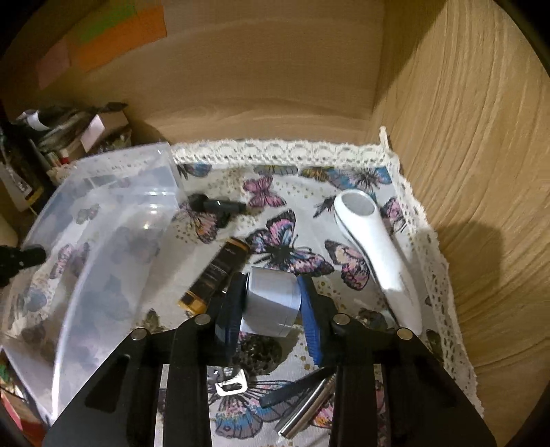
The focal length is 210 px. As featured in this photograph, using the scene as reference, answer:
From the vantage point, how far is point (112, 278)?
0.17 meters

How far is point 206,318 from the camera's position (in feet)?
0.26

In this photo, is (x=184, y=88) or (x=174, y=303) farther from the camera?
(x=184, y=88)

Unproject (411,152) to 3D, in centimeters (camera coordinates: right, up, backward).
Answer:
(15.3, 8.2, -18.0)

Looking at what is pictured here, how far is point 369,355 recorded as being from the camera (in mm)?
56

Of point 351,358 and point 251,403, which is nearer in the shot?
point 351,358

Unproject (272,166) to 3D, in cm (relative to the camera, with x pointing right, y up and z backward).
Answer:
(0.3, 7.8, -26.2)

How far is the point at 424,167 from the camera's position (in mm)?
161

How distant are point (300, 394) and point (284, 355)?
33 millimetres

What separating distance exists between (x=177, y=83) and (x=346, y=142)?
0.971ft

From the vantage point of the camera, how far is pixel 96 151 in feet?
0.84

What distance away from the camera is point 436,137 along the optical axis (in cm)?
13.4

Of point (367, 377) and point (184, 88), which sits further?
point (184, 88)

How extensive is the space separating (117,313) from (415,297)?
0.26 meters

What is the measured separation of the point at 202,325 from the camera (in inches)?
2.90

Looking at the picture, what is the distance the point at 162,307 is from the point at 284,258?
11.5 cm

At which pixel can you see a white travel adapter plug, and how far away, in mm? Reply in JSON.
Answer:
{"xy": [271, 303], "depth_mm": 104}

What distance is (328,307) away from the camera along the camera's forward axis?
8.7 centimetres
